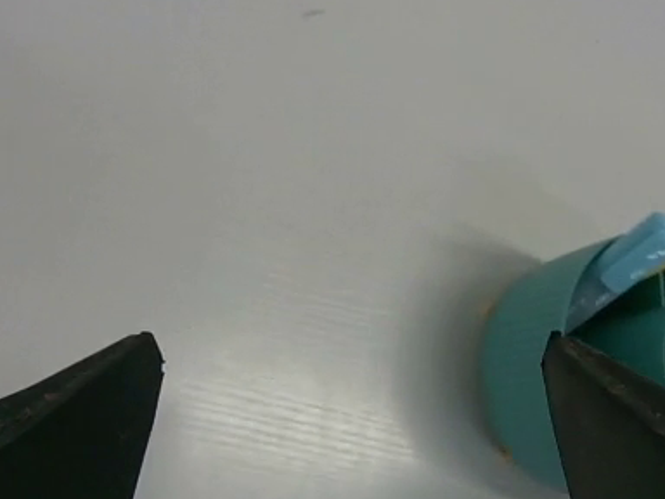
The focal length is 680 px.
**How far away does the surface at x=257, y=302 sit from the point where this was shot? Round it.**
About 37 cm from the camera.

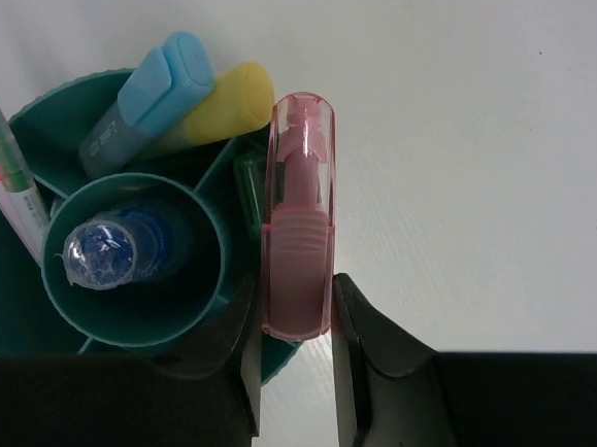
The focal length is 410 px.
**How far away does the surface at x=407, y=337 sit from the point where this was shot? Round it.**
About 9 cm from the camera.

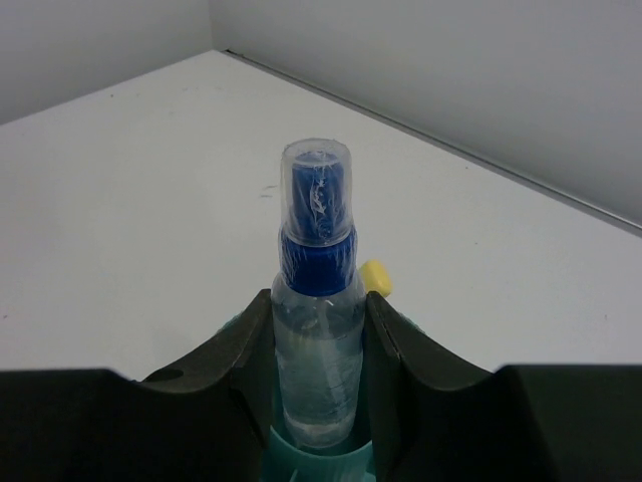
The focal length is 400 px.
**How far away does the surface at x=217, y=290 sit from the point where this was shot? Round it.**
About 36 cm from the camera.

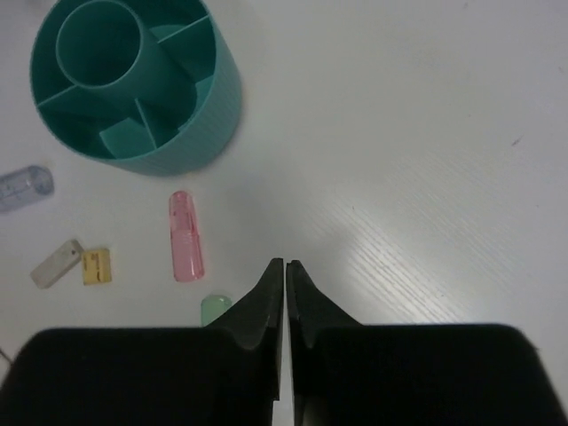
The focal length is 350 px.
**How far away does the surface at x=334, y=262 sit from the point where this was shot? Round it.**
About 31 cm from the camera.

